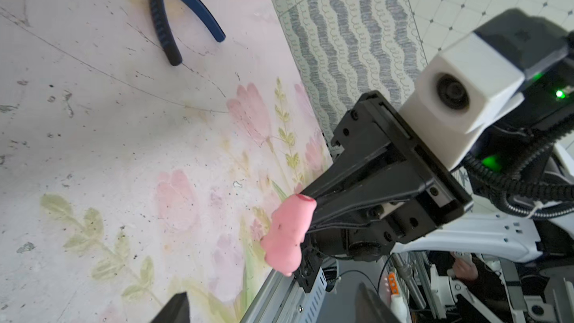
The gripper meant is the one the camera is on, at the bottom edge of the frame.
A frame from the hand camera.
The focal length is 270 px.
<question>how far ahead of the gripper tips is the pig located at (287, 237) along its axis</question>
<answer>53 mm.</answer>
